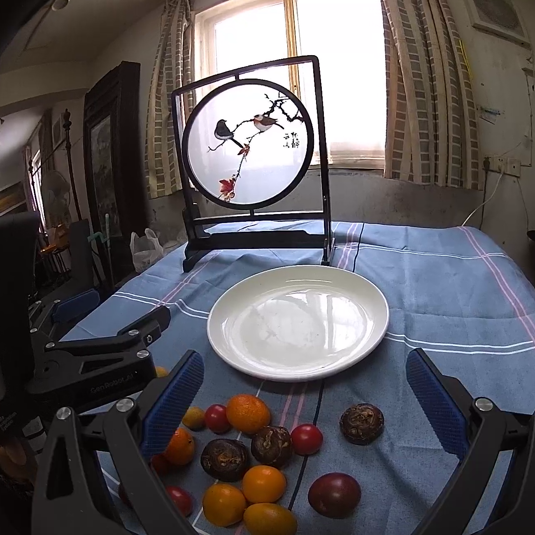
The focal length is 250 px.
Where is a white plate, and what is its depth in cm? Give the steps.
Position in the image: (291, 324)
Opposite edges: (207, 331), (389, 315)
Apparent span = sqrt((389 - 207)**2 + (331 - 315)**2) = 183 px
Physical span ~ 24.4 cm
Depth = focal length * physical span / apparent span = 250 * 24.4 / 183 = 33.3 cm
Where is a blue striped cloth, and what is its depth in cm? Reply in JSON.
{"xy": [460, 301], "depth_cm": 37.8}
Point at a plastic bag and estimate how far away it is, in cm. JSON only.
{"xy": [147, 250], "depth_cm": 119.8}
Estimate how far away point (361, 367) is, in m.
0.285
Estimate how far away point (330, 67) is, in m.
0.896
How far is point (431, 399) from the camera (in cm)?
8.5
